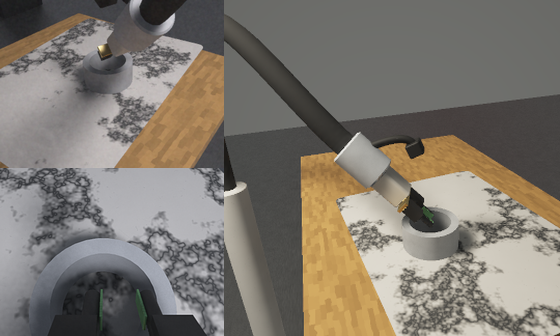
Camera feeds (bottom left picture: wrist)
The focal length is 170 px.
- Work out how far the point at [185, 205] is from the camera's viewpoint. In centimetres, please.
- about 22.6cm
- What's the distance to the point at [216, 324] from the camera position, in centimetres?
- about 16.9cm
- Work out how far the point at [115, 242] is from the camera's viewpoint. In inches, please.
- about 5.6in
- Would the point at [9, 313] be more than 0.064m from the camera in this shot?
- yes
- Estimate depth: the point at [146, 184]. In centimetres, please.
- about 23.6cm
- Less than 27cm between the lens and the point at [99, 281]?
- yes
